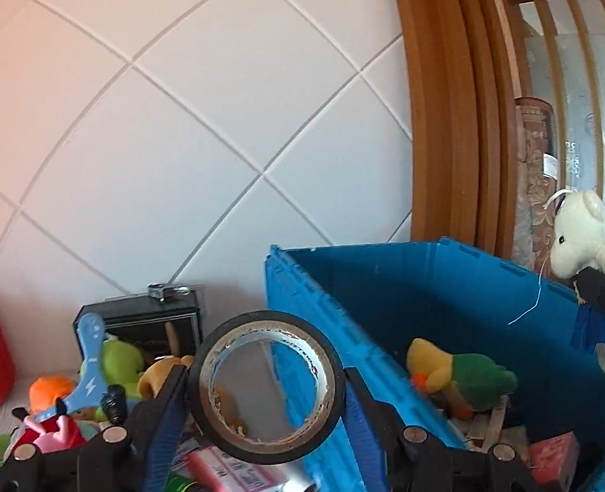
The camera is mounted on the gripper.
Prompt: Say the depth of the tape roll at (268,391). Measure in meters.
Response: Maybe 0.627m.

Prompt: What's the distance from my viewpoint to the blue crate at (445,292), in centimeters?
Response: Roughly 65.1cm from the viewpoint.

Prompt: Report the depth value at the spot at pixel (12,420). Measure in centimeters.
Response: It's about 40.2cm away.

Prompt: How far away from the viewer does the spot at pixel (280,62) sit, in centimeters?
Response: Its depth is about 72.7cm.

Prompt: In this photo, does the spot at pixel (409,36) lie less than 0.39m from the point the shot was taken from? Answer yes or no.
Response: no

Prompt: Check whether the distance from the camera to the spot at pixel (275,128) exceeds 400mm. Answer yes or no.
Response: yes

